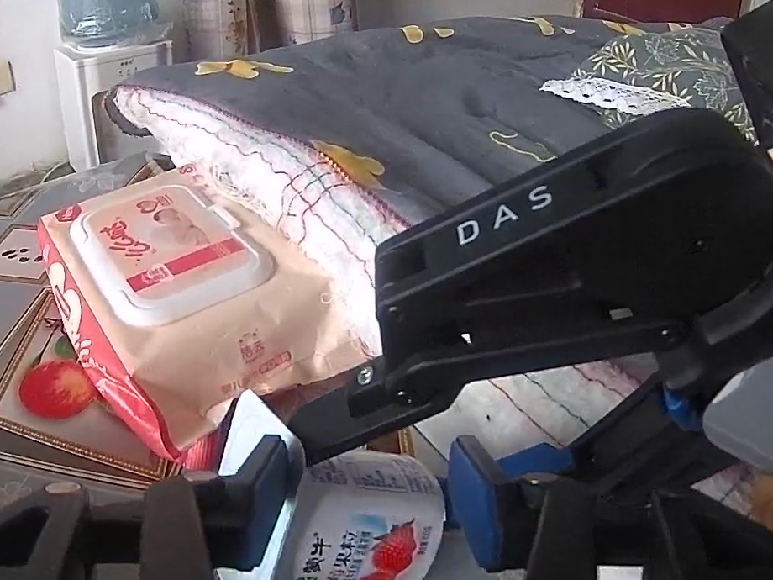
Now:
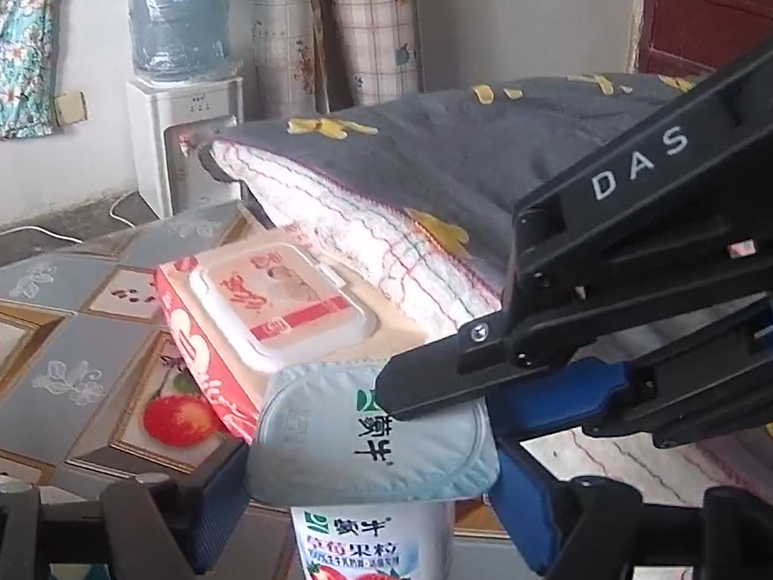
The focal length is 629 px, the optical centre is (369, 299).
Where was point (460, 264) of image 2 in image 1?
[371, 196]
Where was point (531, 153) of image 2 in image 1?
[461, 90]
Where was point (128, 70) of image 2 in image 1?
[55, 36]
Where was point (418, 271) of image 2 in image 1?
[322, 205]
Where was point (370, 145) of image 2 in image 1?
[283, 83]
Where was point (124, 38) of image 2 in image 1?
[51, 4]
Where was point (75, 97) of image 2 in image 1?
[2, 68]
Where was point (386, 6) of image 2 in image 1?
out of view
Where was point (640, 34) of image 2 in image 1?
out of view
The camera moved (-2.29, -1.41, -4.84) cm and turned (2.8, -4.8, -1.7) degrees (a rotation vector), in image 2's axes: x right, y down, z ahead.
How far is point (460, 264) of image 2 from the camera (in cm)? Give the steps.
In image 1: (371, 196)
Lens distortion: small
Without the rotation = (371, 196) rotated by (-2.8, 4.8, 1.7) degrees = (426, 228)
Disparity in y = 228 − 264 = -36 px
Pixels from centre = 228 − 299 = -71 px
Depth = (focal length × move down − pixels from centre × move ahead) / disparity = (629 × (-1.41) − (-71) × (-4.84)) / (-36) = (-886.89 − 343.64) / (-36) = -1230.53 / (-36) = 34.2 cm
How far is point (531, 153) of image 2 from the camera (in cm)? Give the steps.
In image 1: (461, 90)
Lens distortion: too large to triangulate
Estimated depth ≈ 55.4 cm
